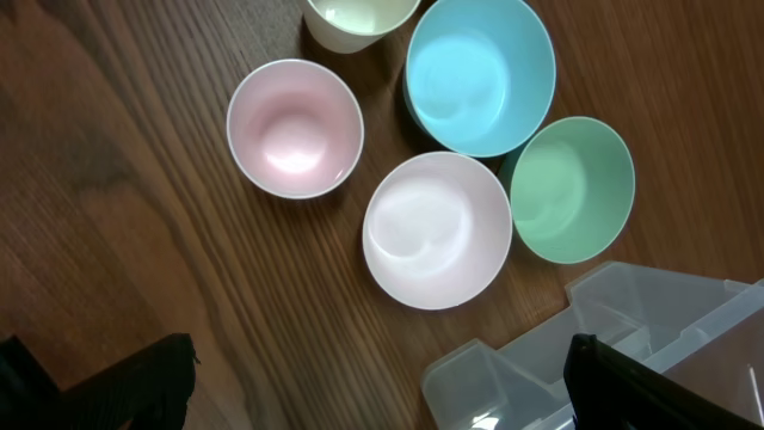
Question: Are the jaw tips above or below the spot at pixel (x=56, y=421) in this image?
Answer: above

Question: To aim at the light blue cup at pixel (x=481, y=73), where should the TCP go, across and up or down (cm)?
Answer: 8.3 to the right, 3.7 up

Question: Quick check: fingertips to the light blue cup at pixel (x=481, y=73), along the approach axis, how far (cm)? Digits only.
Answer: 27.3

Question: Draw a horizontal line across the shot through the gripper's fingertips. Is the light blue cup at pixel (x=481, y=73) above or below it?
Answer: above

